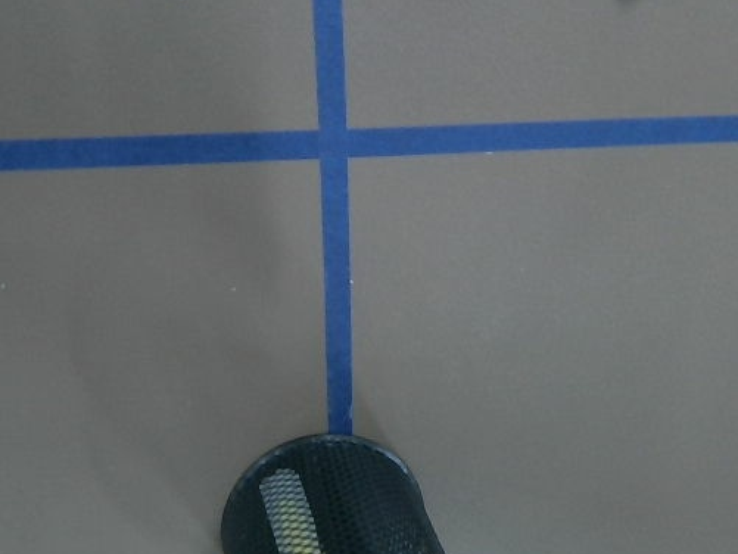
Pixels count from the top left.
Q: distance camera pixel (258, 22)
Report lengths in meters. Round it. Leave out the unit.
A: 0.23
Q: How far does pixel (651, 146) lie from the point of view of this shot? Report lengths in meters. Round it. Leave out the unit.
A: 0.26
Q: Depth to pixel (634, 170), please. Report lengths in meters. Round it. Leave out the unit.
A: 0.27
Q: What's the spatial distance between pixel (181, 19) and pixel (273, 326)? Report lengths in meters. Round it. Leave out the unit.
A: 0.11
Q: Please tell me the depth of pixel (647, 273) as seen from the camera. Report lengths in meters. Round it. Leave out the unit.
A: 0.28
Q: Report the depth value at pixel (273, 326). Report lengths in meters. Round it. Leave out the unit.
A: 0.25
